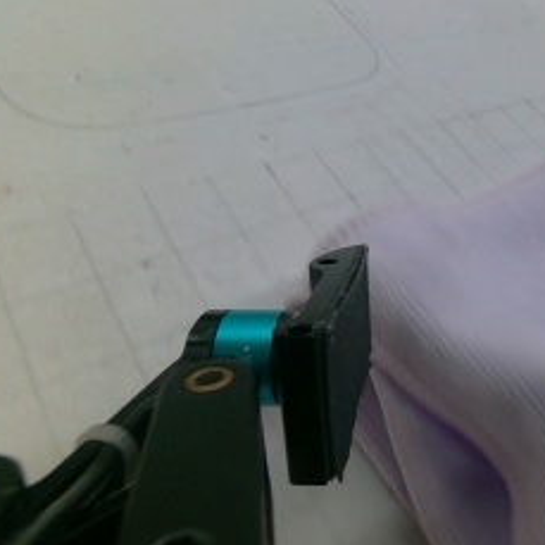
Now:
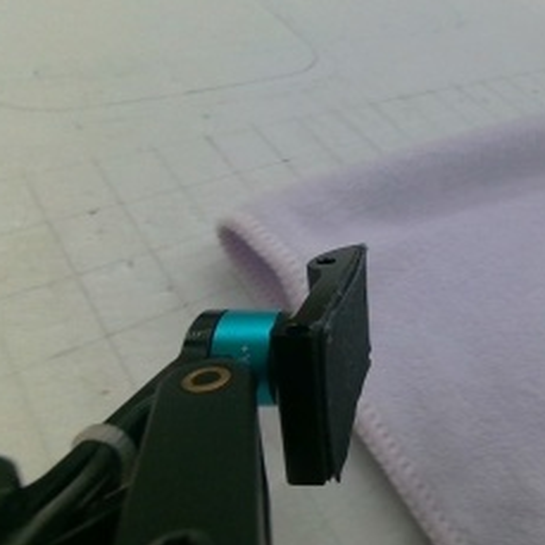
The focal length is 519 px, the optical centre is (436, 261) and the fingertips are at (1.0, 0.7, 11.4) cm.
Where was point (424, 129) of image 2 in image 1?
[498, 158]
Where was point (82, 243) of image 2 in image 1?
[134, 304]
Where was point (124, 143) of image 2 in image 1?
[177, 172]
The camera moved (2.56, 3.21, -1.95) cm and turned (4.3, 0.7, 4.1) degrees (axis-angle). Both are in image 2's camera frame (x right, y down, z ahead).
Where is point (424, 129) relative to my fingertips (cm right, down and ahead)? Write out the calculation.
Same point in image 1: (498, 158)
Lens distortion: small
With the camera's turn undone = (498, 158) rotated by (-4.3, -0.7, -4.1) degrees = (485, 194)
Parallax in y = 194 - 129 = 65 px
Pixels from centre = 194 - 261 = -67 px
Depth = (focal length * move down - pixels from centre * move ahead) / parallax = (519 * 3.21 - (-67) * (-1.95)) / 65 = (1665.99 - 130.65) / 65 = 1535.34 / 65 = 23.6 cm
Right of the camera = (x - centre x) * depth / focal length = (424 - 436) * 23.6 / 519 = -0.5 cm
Down from the camera = (y - centre y) * depth / focal length = (129 - 261) * 23.6 / 519 = -6.0 cm
Offset = (right, down, depth) - fingertips = (-0.5, -6.0, 23.6) - (1.0, 0.7, 11.4) = (-1.5, -6.7, 12.2) cm
Is that point where the fingertips would close? no
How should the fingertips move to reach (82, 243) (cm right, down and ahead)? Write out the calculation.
Same point in image 1: (134, 304)
Lens distortion: small
With the camera's turn undone = (134, 304) rotated by (-4.3, -0.7, -4.1) degrees = (127, 366)
Parallax in y = 366 - 243 = 123 px
Pixels from centre = 366 - 261 = 105 px
Depth = (focal length * move down - pixels from centre * move ahead) / parallax = (519 * 3.21 - 105 * (-1.95)) / 123 = (1665.99 - (-204.75)) / 123 = 1870.74 / 123 = 15.2 cm
Right of the camera ≈ -10.5 cm
Down from the camera ≈ -0.5 cm
Offset = (right, down, depth) - fingertips = (-10.5, -0.5, 15.2) - (1.0, 0.7, 11.4) = (-11.5, -1.2, 3.8) cm
Is that point where the fingertips would close? no
